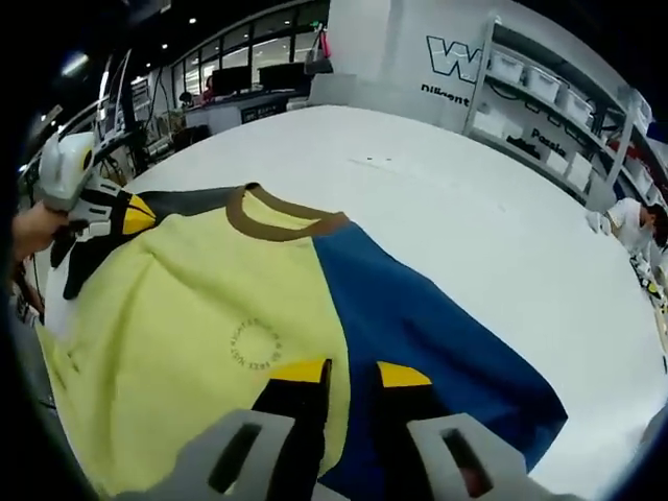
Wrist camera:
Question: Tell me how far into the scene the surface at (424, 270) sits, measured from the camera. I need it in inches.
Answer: 6.9 in

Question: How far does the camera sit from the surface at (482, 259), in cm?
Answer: 19.2 cm

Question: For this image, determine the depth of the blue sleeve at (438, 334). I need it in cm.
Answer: 12.8 cm

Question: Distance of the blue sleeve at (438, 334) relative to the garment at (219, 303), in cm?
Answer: 15.1 cm

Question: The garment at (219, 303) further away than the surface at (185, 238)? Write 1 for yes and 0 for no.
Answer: 0

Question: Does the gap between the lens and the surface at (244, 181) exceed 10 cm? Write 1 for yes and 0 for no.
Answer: 1

